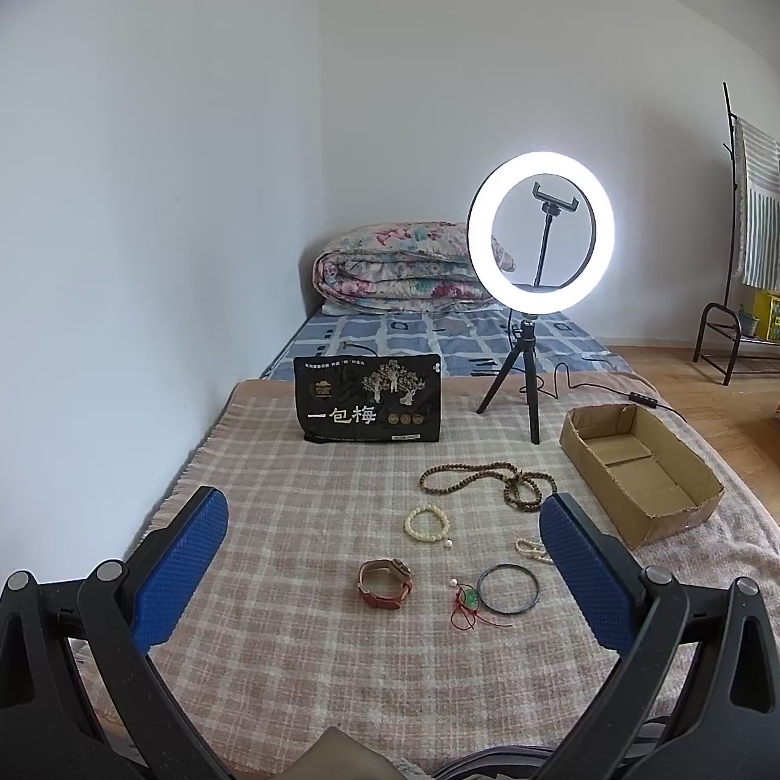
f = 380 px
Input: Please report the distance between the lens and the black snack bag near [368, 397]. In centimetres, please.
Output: Maybe 61.0cm.
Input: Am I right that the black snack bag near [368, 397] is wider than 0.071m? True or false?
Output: True
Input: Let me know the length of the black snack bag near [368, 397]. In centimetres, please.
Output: Roughly 23.8cm at its longest.
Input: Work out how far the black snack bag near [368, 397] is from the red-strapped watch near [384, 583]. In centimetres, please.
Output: About 30.7cm.
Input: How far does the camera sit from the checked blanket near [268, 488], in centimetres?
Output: Depth: 52.4cm.
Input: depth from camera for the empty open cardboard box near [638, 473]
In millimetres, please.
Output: Around 483mm.
